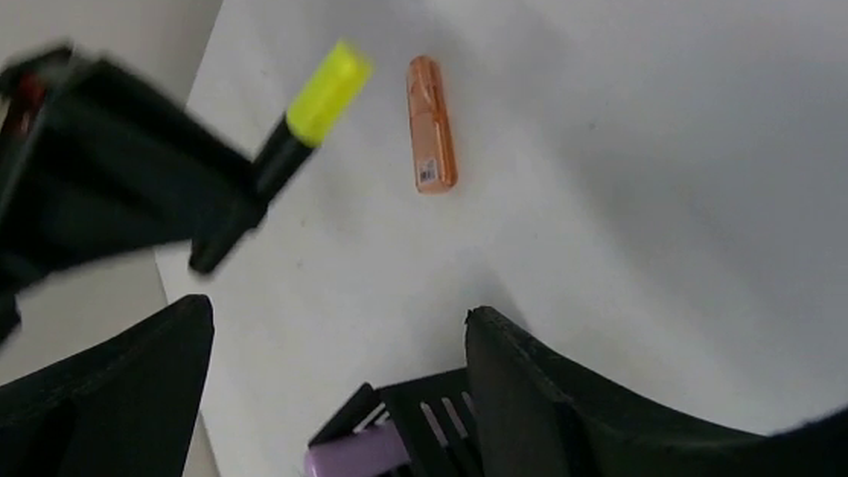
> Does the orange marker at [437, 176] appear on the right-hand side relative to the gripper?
Yep.
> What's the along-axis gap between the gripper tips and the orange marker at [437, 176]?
Estimated 176 mm.
